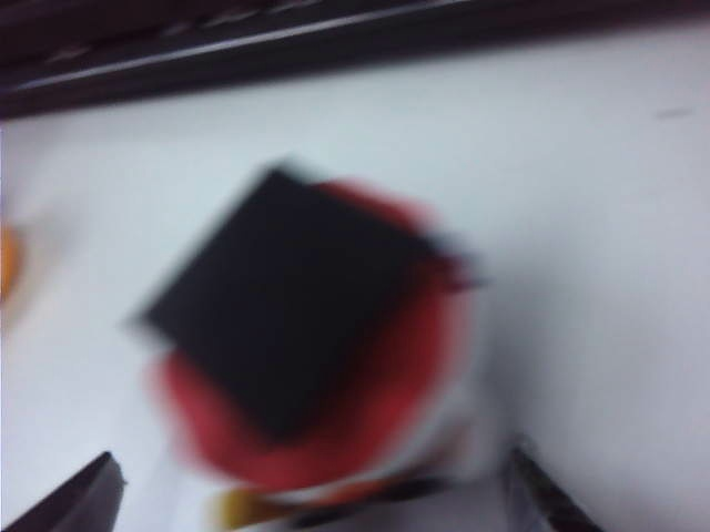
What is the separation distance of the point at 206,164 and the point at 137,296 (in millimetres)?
45

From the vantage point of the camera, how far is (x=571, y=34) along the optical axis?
13.7cm

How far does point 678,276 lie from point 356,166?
0.08 m

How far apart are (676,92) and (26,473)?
0.618 feet

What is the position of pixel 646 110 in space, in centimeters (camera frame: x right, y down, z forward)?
(6.8, -3.7, 12.1)

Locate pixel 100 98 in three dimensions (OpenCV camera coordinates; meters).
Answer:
(-0.098, -0.062, 0.190)

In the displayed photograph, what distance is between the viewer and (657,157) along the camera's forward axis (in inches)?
4.56

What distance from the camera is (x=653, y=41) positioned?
5.06 inches

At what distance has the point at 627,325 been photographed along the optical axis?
0.10 meters

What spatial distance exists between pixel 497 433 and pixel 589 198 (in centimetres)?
5.7

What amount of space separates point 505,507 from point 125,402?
95 millimetres

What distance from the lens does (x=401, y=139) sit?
0.14m

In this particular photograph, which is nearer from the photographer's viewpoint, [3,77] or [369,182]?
[369,182]

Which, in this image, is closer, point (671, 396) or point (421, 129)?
point (671, 396)

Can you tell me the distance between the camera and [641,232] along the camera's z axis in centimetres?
11.0

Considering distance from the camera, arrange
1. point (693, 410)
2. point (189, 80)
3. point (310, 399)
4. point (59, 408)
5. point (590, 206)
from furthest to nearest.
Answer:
1. point (189, 80)
2. point (59, 408)
3. point (590, 206)
4. point (693, 410)
5. point (310, 399)

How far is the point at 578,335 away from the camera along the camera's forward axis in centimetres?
10.5

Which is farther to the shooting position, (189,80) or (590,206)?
(189,80)

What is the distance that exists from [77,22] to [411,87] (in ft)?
0.40

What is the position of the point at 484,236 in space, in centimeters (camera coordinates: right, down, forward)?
(2.9, -0.7, 12.0)

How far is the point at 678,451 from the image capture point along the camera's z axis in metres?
0.09

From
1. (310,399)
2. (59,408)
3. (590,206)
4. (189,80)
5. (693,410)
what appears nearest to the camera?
(310,399)

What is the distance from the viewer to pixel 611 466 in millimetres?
94
